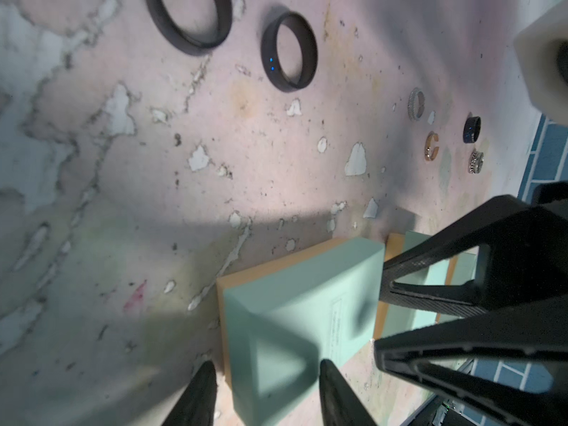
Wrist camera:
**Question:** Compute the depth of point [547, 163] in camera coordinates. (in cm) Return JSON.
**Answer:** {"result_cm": 60}

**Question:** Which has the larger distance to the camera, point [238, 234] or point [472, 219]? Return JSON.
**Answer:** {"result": "point [472, 219]"}

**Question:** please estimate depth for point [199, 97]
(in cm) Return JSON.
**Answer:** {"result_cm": 8}

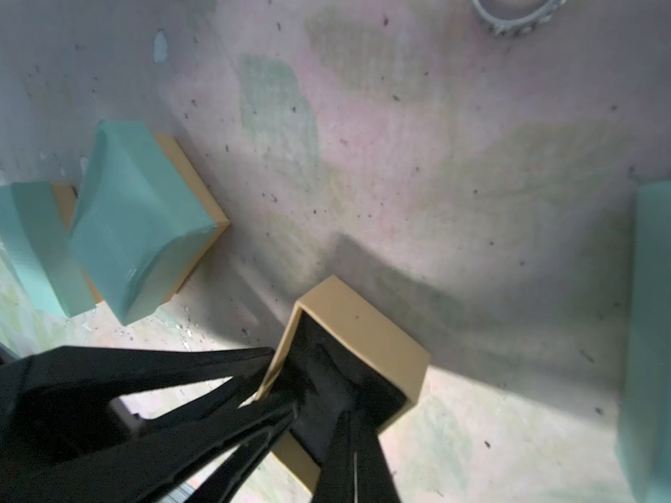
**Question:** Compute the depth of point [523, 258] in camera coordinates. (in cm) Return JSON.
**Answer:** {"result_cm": 8}

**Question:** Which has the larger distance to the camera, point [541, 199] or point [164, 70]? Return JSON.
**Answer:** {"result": "point [164, 70]"}

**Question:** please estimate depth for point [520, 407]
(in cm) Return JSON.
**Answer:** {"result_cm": 9}

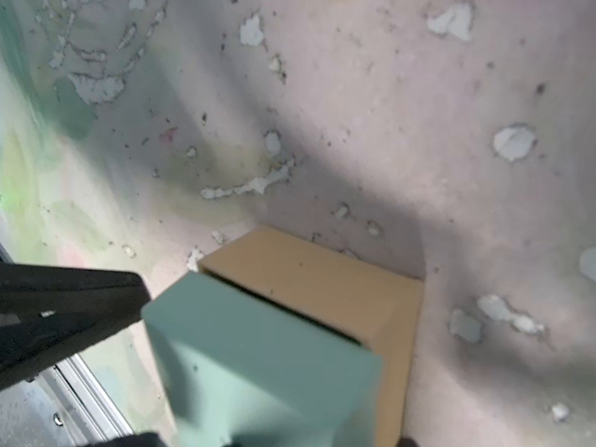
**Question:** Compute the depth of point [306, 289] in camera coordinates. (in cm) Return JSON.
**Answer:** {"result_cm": 10}

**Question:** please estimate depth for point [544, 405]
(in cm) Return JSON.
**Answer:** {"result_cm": 10}

